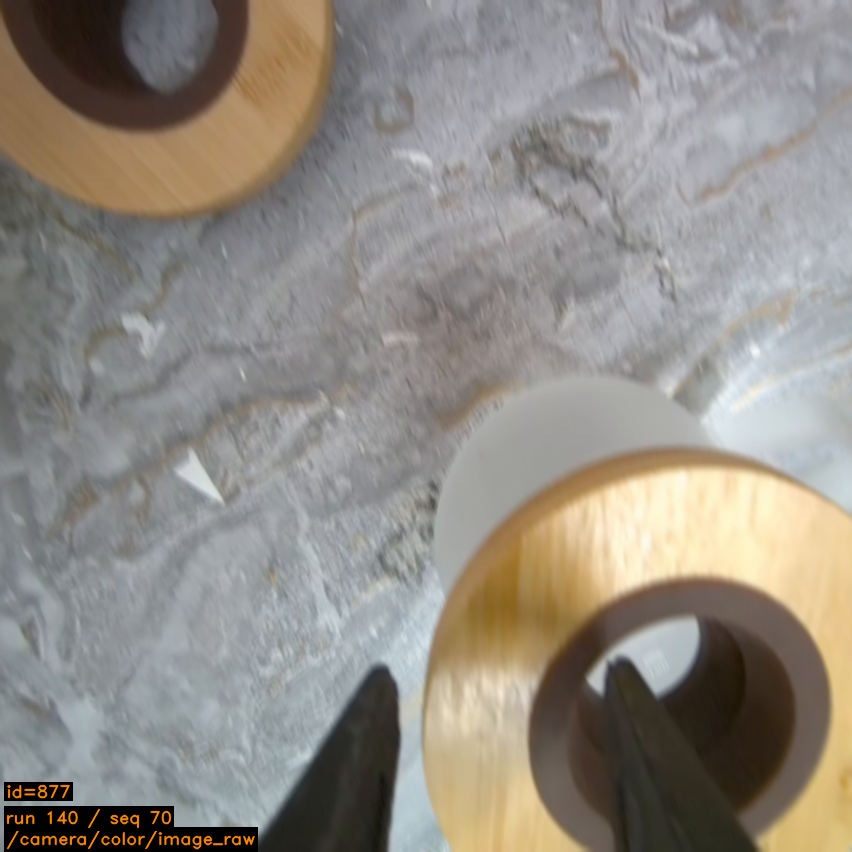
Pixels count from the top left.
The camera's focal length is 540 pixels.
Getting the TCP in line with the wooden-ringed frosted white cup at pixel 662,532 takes 2.8 centimeters to the right and 2.8 centimeters up.
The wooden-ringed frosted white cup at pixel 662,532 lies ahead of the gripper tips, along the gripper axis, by 0.8 centimeters.
